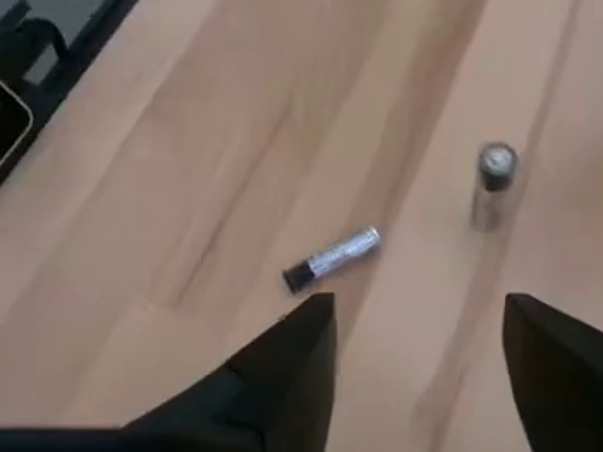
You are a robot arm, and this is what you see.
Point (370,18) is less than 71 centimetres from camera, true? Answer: yes
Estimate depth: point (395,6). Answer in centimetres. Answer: approx. 29.2 centimetres
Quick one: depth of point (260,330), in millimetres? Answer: approx. 229 millimetres
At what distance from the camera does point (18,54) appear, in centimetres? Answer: approx. 27.6 centimetres
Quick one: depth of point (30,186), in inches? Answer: approx. 11.0 inches
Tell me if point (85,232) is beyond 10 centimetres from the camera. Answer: yes
